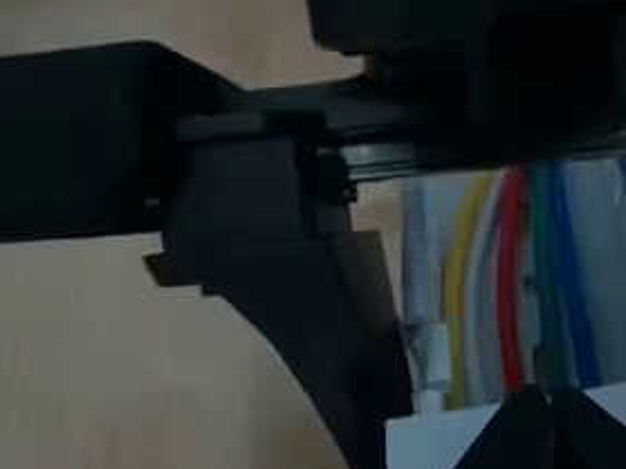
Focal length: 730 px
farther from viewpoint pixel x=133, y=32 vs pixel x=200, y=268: pixel x=133, y=32
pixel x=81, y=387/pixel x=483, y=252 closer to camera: pixel x=483, y=252
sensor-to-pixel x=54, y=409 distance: 19.0 centimeters
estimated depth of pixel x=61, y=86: 11.1 centimeters
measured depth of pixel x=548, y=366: 11.2 centimeters
